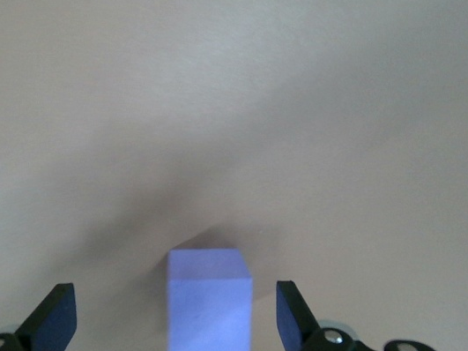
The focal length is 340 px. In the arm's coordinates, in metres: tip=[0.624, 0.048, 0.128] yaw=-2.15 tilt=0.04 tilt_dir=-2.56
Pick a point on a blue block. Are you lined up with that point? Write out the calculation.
Blue block: pixel (209, 280)
Spot straight below the gripper: (179, 213)
Error right in the image ≈ 0.021 m
Error up in the image ≈ -0.035 m
Image right, in the arm's axes = (cos(yaw), sin(yaw)) = (cos(-2.15), sin(-2.15)) = (-0.547, -0.837)
Image up, in the arm's axes = (-sin(yaw), cos(yaw)) = (0.837, -0.547)
Move = error right × image right + error up × image up = 0.021 × (-0.547, -0.837) + (-0.035) × (0.837, -0.547) = (-0.041, 0.002) m
New position = tip + move = (0.624, 0.048) + (-0.041, 0.002) = (0.583, 0.050) m
Length of the move = √((-0.041)² + 0.002²) = 0.041 m
Lined up (within 0.02 m)? 0.041 ≥ 0.02, so no
